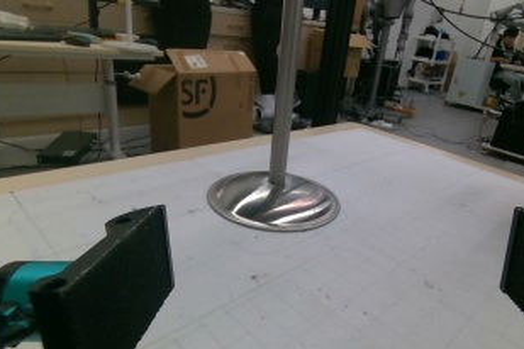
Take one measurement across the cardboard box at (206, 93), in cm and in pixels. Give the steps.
Real size: about 58.5 cm
Endpoints: (149, 103), (255, 86)
Size in pixels = sqrt((255 - 149)^2 + (103 - 86)^2) = 107 px
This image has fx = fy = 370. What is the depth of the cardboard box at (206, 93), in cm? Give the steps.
Depth = focal length * real size / size in pixels = 370 * 58.5 / 107 = 202.3 cm
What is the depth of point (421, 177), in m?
0.557
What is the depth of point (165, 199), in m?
0.389
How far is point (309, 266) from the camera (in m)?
0.314
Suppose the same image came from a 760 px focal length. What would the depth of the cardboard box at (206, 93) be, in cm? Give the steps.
Depth = focal length * real size / size in pixels = 760 * 58.5 / 107 = 415.5 cm
